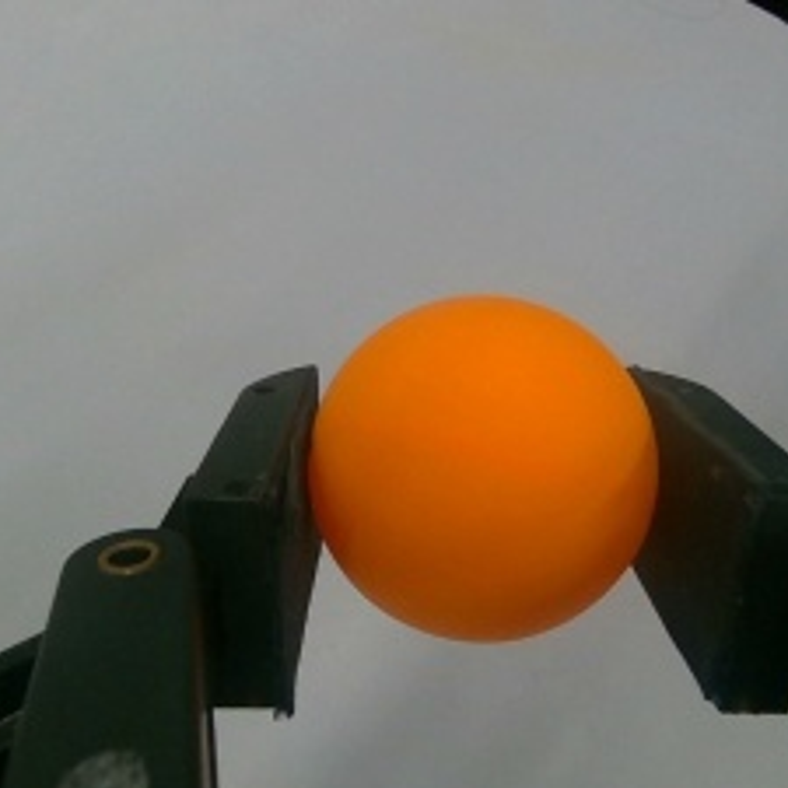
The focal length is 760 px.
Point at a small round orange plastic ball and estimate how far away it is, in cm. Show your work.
Pixel: (481, 446)
Edges: (309, 467), (656, 467)
Span in the image = 656 - 309 = 347 px
Physical span ~ 4.1 cm
Distance = focal length * physical span / span in the image = 760 * 4.1 / 347 = 9.0 cm
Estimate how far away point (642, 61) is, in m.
0.33
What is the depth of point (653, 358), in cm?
24.5
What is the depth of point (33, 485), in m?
0.19
